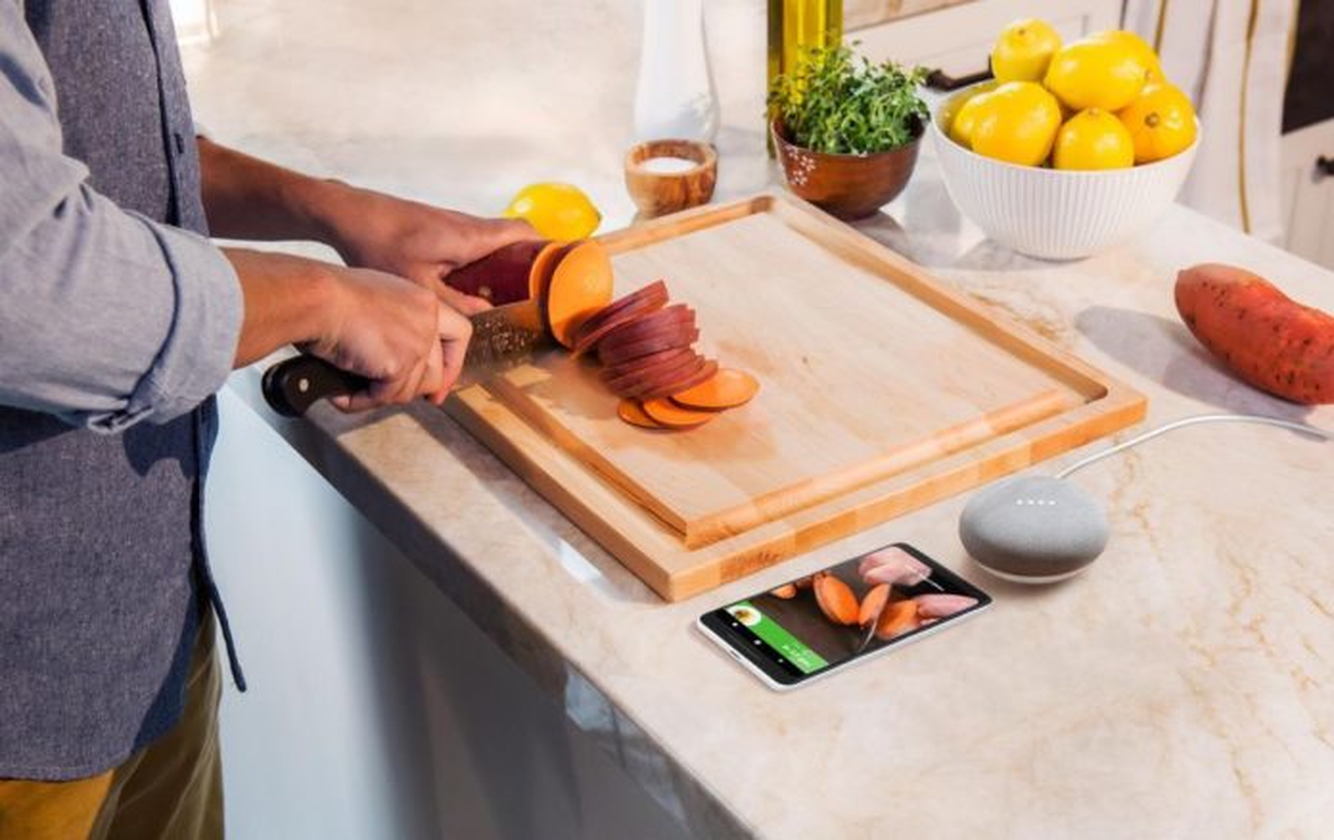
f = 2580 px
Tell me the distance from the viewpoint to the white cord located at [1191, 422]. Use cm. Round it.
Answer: 183
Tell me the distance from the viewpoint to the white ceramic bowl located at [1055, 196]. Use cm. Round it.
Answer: 200
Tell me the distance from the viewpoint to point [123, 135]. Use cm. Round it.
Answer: 167
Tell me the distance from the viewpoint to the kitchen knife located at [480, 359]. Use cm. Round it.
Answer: 186
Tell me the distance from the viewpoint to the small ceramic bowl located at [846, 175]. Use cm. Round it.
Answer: 211
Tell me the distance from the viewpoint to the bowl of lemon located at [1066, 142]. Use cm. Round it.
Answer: 198
